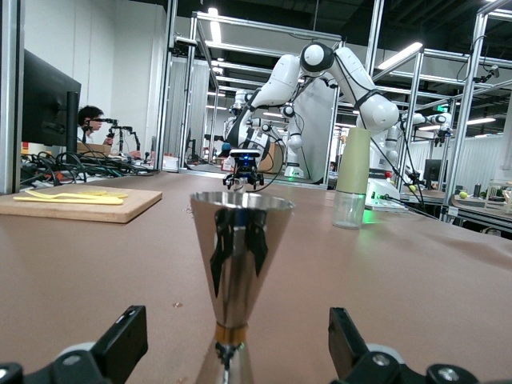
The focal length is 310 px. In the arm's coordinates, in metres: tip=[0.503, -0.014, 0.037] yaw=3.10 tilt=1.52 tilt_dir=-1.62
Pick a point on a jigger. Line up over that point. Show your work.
Jigger: at (241, 227)
Where the gripper would land: (234, 363)
Offset right in the picture ≈ -0.002 m
Offset up in the picture ≈ -0.033 m, ignoring height (the point only appears above the landing spot because of the viewpoint)
Picture right, in the arm's axes = (cos(yaw), sin(yaw)) = (cos(3.10), sin(3.10)) = (-0.999, 0.042)
Picture up, in the arm's axes = (-sin(yaw), cos(yaw)) = (-0.042, -0.999)
Move = offset right × picture right + offset up × picture up = -0.002 × (-0.999, 0.042) + (-0.033) × (-0.042, -0.999) = (0.003, 0.033) m
Target = tip + move = (0.503, -0.014) + (0.003, 0.033) = (0.506, 0.019) m
Length of the move = √(0.003² + 0.033²) = 0.033 m
Lined up already (within 0.02 m)? 0.033 ≥ 0.02, so no
